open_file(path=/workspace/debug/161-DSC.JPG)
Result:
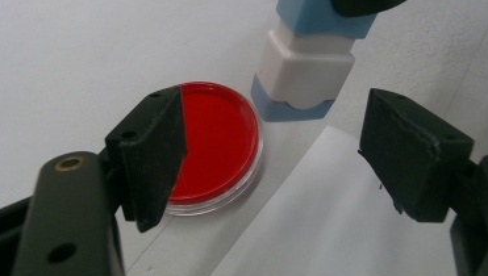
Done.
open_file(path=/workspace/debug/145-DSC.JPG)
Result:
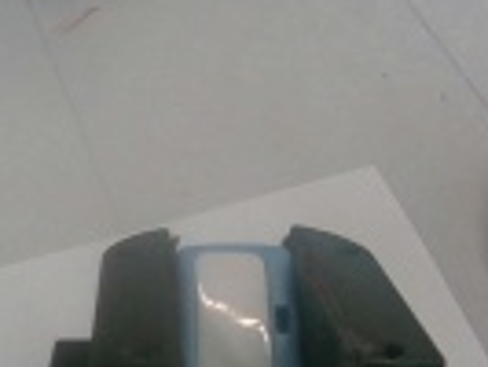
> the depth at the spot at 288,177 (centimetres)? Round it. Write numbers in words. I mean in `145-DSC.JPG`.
Eighteen centimetres
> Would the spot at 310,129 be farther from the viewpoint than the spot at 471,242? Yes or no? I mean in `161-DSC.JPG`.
Yes
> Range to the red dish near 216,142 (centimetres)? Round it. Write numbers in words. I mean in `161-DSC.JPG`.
Sixteen centimetres
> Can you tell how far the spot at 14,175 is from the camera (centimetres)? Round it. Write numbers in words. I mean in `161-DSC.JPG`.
Seventeen centimetres
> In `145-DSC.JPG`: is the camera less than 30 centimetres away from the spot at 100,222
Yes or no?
Yes
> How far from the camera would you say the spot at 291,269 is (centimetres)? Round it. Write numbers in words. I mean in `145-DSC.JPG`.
Nine centimetres
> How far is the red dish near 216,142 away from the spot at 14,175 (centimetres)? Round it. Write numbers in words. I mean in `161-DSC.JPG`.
Twelve centimetres
